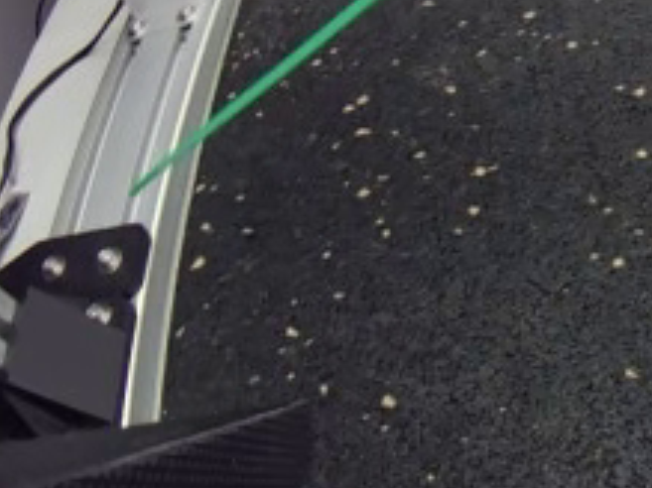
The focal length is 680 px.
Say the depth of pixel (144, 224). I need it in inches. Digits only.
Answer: 13.3
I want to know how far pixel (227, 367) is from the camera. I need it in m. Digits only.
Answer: 0.309
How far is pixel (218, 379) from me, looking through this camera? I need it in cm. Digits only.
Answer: 30.7
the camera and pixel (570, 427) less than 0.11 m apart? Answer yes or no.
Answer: no
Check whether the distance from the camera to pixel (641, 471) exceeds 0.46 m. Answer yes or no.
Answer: no
